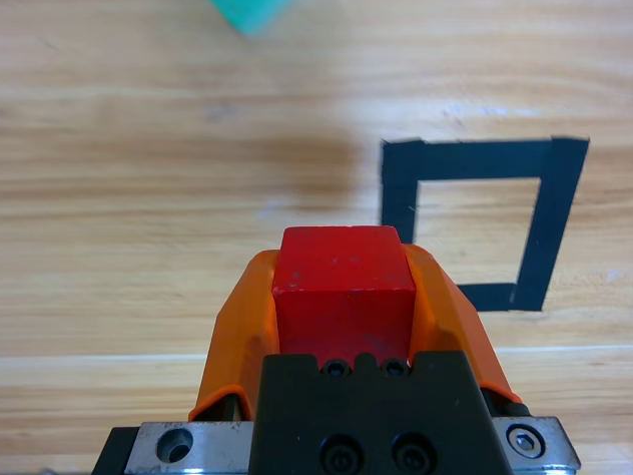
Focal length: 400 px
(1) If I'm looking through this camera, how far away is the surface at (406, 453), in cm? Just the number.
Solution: 6.5
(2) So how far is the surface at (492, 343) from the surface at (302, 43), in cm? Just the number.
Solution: 20.4
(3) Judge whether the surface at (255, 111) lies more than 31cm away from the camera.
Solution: no
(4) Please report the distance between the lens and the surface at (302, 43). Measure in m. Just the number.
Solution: 0.174
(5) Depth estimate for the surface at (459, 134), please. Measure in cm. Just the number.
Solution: 19.1
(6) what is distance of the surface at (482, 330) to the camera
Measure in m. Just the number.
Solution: 0.100
